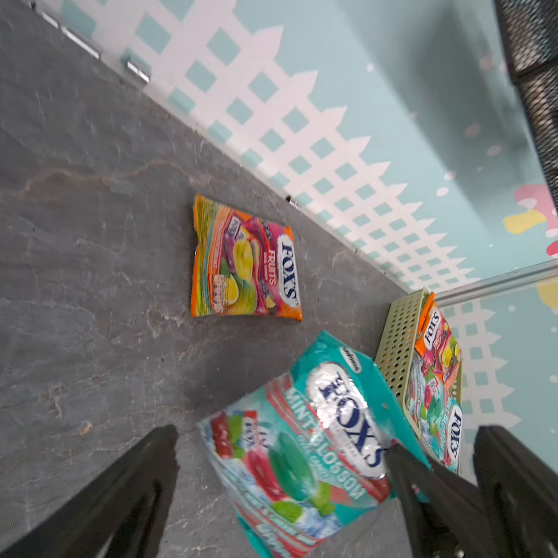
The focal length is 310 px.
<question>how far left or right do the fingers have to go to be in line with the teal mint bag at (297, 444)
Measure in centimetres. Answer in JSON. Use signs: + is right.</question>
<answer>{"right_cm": -1.8}</answer>
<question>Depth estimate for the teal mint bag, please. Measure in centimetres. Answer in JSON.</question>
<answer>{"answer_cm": 23.6}</answer>
